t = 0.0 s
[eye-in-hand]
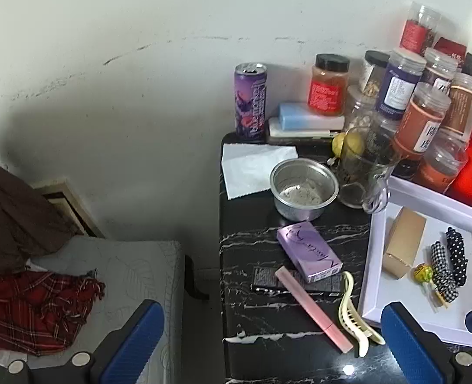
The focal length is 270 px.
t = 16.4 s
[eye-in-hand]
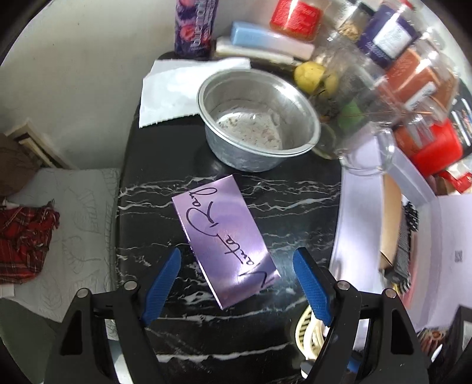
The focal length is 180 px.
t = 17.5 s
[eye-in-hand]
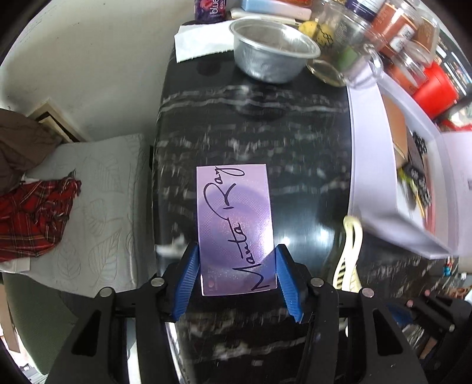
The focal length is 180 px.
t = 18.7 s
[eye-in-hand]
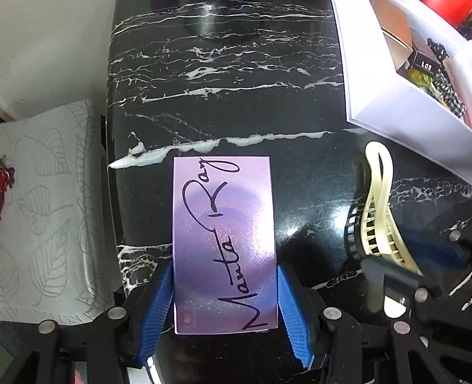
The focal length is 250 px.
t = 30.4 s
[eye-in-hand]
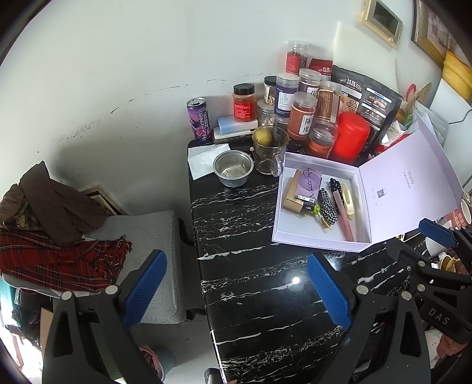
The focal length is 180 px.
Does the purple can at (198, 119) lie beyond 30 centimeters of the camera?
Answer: Yes
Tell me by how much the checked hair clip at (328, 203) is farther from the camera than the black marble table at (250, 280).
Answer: 5.5 centimeters
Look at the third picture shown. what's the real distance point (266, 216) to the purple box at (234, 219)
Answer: 2.2 centimeters
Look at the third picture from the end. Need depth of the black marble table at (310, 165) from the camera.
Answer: 15.1 centimeters
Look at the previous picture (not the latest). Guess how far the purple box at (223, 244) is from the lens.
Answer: 11.3 centimeters
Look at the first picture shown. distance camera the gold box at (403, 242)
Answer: 30.3 centimeters
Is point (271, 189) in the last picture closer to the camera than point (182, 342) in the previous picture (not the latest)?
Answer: No
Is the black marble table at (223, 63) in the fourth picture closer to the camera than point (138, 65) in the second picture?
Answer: Yes
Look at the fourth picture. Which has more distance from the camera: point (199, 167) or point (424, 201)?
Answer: Point (424, 201)
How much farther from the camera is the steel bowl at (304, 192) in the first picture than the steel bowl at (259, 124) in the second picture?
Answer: 24.7 centimeters
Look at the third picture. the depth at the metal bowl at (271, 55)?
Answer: 12.1 centimeters
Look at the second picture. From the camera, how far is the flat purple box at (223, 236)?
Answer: 12.5 centimeters
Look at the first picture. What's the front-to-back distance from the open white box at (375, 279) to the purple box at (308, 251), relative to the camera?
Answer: 5.1 centimeters
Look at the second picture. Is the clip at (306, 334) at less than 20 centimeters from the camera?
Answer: Yes
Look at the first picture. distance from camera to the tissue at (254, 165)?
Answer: 44.1 centimeters
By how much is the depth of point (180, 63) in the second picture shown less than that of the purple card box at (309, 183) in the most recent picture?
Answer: 19.8 centimeters
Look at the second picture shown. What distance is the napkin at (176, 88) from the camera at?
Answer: 16.2 centimeters
